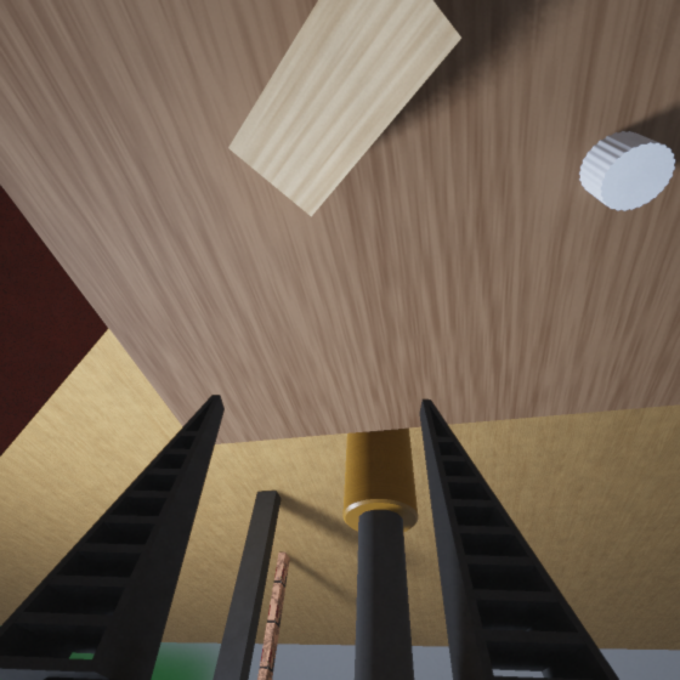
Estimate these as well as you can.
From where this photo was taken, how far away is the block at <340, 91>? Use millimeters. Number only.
145
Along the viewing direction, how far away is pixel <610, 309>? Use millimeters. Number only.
274
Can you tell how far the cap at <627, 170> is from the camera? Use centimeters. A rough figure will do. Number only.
19
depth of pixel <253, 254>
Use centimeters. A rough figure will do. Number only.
26
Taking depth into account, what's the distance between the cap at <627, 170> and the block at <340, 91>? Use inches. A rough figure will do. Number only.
6
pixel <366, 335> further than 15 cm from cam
Yes.
